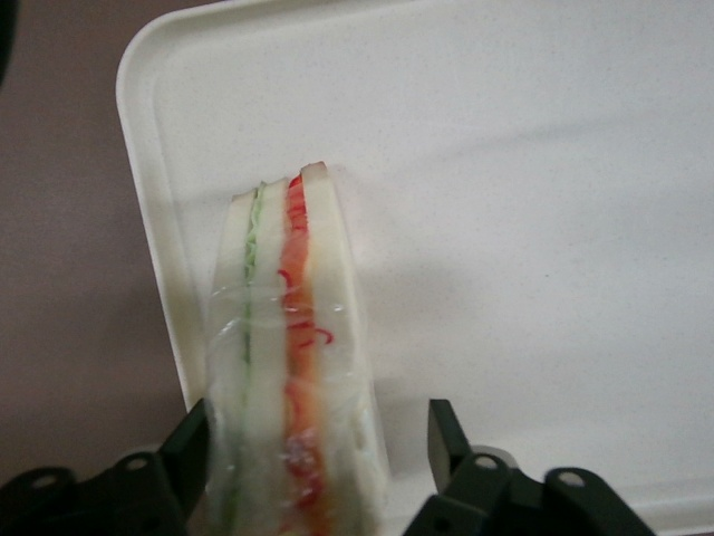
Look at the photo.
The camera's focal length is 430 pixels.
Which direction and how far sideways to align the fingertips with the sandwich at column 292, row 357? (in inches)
Left by 0.3 in
